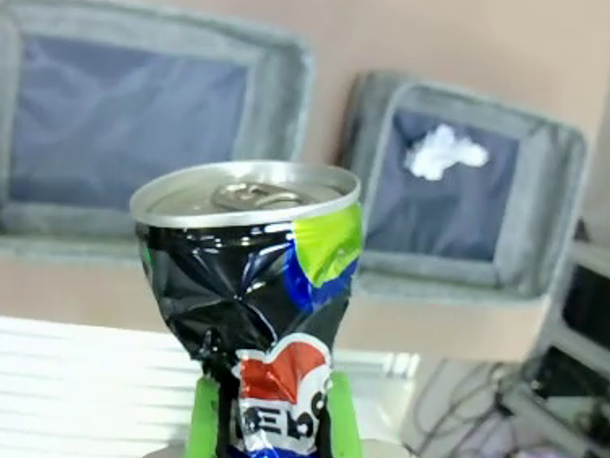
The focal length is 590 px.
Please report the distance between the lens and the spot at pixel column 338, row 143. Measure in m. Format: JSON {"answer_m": 0.628}
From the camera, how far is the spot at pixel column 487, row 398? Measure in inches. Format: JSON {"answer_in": 82.5}
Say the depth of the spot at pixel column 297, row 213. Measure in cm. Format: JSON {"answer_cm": 11.1}
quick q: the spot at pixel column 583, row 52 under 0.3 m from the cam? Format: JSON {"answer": false}
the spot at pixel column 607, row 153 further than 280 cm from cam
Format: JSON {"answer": false}
